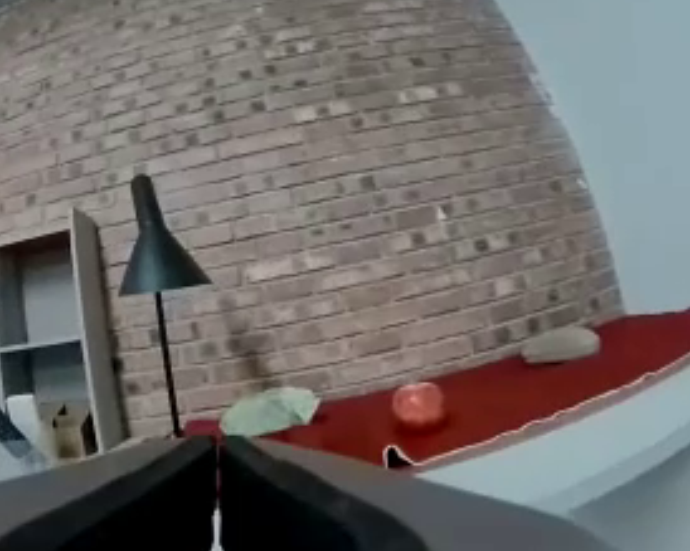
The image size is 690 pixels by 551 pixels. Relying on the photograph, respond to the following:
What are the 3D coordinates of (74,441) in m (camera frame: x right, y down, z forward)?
(-0.553, 0.381, 0.648)

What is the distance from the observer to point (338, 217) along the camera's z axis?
100.0 centimetres

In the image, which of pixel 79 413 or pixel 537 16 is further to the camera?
pixel 537 16

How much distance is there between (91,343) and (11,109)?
2.937 feet

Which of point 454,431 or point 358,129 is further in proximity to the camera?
point 358,129

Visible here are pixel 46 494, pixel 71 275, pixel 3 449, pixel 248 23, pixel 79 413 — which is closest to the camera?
pixel 46 494

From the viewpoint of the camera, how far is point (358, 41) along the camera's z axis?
3.596 feet

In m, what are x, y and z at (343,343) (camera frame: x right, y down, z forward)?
(0.000, 0.167, 0.956)

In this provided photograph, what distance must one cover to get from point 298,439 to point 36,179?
102.8 cm

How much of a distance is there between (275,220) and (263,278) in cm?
15.5

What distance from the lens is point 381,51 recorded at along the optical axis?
1.104m

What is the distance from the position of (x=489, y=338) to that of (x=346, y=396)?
402 mm

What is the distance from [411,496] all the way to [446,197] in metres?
1.054

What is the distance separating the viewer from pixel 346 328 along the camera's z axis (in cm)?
96.3

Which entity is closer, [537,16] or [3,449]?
[3,449]

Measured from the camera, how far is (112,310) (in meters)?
0.856

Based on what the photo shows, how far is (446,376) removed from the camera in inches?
37.35

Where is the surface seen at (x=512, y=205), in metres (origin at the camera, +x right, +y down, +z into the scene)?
(0.480, -0.190, 1.098)

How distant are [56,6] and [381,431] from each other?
1.695 metres

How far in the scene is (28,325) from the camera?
2.581 ft

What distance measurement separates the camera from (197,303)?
903 millimetres

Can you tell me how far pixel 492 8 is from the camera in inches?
47.87

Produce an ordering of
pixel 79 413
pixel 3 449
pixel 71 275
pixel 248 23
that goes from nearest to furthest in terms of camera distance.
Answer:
1. pixel 3 449
2. pixel 79 413
3. pixel 71 275
4. pixel 248 23
